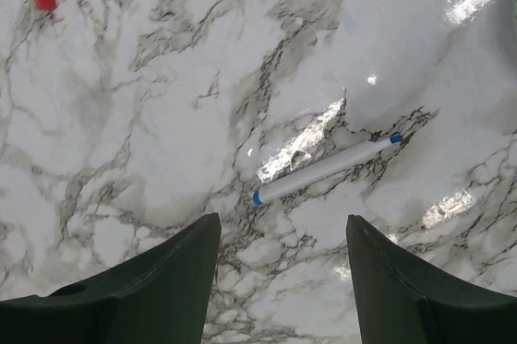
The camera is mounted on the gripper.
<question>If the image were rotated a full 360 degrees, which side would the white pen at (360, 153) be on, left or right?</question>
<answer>right</answer>
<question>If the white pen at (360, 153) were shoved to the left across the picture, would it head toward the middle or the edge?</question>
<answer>the middle</answer>
